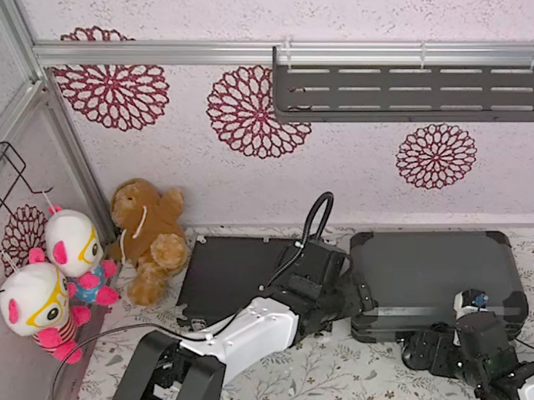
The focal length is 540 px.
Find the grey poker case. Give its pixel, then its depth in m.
(415, 280), 1.008 m
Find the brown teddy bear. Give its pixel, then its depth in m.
(151, 245), 1.006 m
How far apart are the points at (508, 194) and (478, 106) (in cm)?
31.6
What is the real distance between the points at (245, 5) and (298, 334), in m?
0.570
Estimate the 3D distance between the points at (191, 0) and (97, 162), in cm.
42.2
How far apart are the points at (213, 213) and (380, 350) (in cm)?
51.7
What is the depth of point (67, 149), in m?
1.068
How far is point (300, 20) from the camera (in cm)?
92.2
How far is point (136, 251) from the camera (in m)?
1.115
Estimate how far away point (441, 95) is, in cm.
95.6
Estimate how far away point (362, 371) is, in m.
1.007
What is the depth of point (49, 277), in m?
0.889
